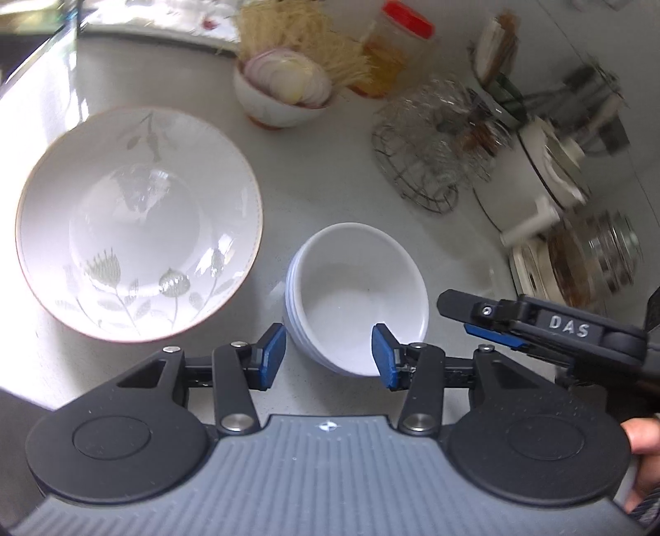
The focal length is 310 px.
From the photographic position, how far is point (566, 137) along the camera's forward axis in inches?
19.31

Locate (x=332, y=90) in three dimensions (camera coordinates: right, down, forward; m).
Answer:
(0.003, -0.184, 0.303)

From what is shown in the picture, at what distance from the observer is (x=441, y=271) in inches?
15.17

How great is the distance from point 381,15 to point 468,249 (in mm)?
393

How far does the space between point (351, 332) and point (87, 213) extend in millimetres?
249

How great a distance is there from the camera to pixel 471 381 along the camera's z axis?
0.091 m

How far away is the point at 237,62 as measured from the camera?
0.263m

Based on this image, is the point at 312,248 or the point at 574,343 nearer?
the point at 574,343

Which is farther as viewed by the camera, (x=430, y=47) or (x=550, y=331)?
(x=430, y=47)

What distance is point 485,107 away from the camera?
0.391 m

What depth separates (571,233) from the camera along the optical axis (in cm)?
44.7

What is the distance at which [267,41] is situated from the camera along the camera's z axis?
261 mm

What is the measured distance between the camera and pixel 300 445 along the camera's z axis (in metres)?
0.053

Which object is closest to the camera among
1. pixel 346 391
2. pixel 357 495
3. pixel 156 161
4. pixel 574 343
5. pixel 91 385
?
pixel 357 495

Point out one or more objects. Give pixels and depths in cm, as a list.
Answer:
- big floral plate [136,222]: 20.2 cm

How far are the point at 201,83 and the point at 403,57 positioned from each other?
1.037ft

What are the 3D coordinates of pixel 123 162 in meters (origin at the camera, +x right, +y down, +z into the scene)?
(-0.170, -0.080, 0.206)

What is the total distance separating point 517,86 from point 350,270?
59.1 centimetres
